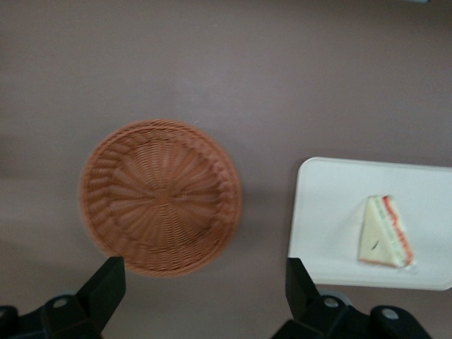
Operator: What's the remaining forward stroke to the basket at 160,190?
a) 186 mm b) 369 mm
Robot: b)
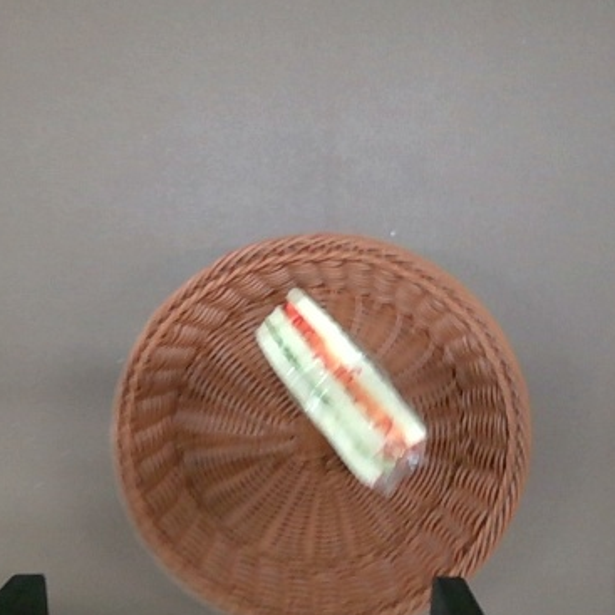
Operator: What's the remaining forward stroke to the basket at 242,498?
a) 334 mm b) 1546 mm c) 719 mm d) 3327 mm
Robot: a)
